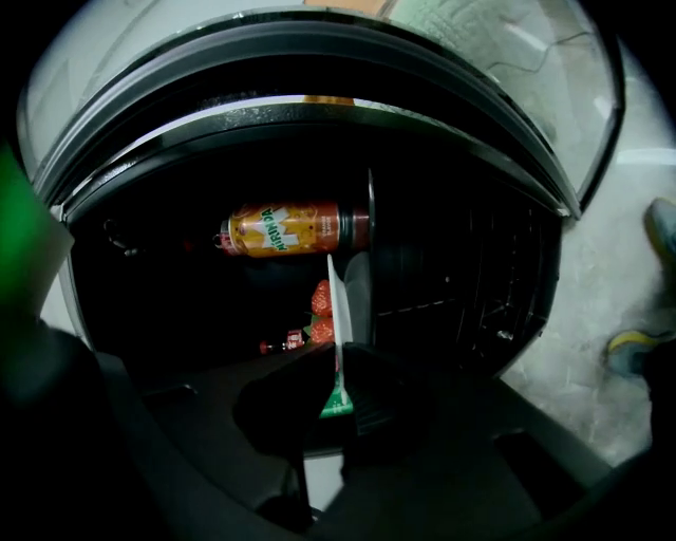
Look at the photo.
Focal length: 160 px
**Estimate depth: the spot at [287, 226]. Roughly is fine.**
139 millimeters

**Who's closer to the camera, the spot at [295, 203] or the spot at [329, 414]?**
the spot at [295, 203]

**I'd like the distance from the camera to the spot at [239, 225]. Roughly is fine.**
133 millimeters

**Where along the depth axis is the spot at [360, 242], counting from the camera? Roughly is fine.**
164 millimeters

**Estimate the camera's range to the spot at [360, 218]. Roughly is fine.**
154 millimeters

**What's the distance from my viewpoint to the spot at [238, 227]? Roughly is fine.**
133 millimeters

